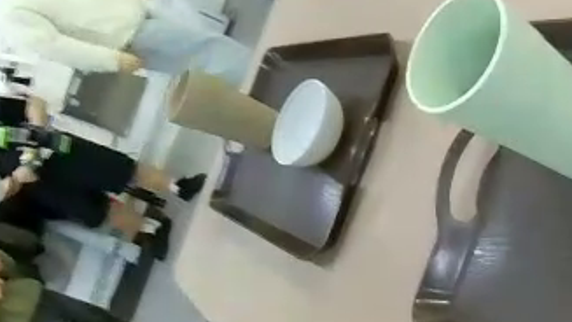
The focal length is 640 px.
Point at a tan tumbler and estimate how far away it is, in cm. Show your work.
Position in the image: (205, 104)
Edges: (216, 133), (231, 86)
Apparent span = √((231 - 216)² + (133 - 86)²) = 49 px
Physical span ≈ 7.1 cm
Distance = focal length × physical span / apparent span = 640 × 7.1 / 49 = 92.7 cm
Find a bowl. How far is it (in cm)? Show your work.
Position in the image: (310, 121)
Edges: (296, 165), (323, 84)
Apparent span = √((323 - 296)² + (165 - 84)²) = 85 px
Physical span ≈ 10.5 cm
Distance = focal length × physical span / apparent span = 640 × 10.5 / 85 = 79.1 cm
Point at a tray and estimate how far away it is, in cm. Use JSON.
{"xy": [294, 207], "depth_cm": 83.1}
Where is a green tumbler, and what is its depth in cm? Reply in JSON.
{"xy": [558, 121], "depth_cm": 36.9}
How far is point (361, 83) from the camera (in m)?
0.78
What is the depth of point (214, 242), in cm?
104.5
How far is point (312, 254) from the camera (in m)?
0.72
